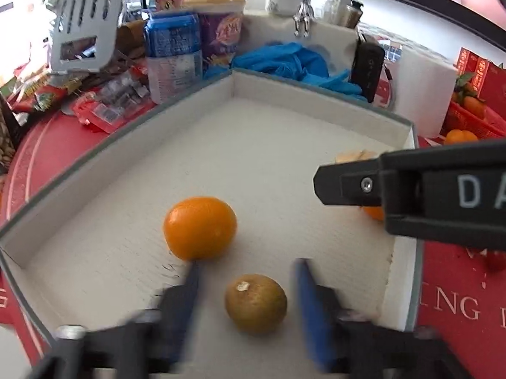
**Question:** Next: the orange or the grey-rimmed white tray, which is closer to the camera?
A: the grey-rimmed white tray
B: the orange
**Answer:** B

**Question:** How wide does the brown-green round fruit measure?
A: 0.6cm
B: 1.3cm
C: 2.6cm
**Answer:** C

**Question:** Can you tell how far the brown-green round fruit is from the camera?
A: 3.3cm
B: 9.8cm
C: 5.7cm
**Answer:** B

